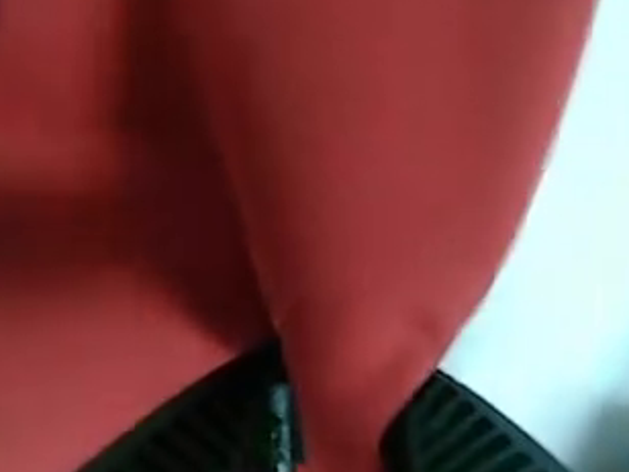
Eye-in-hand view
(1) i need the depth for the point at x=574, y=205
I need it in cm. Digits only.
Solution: 18.0
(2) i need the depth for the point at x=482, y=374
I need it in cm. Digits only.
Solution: 19.1
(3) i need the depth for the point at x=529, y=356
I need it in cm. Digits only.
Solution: 19.0
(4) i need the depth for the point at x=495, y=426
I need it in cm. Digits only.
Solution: 11.3
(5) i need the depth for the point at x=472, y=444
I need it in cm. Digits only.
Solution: 11.0
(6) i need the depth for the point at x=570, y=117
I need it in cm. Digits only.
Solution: 17.4
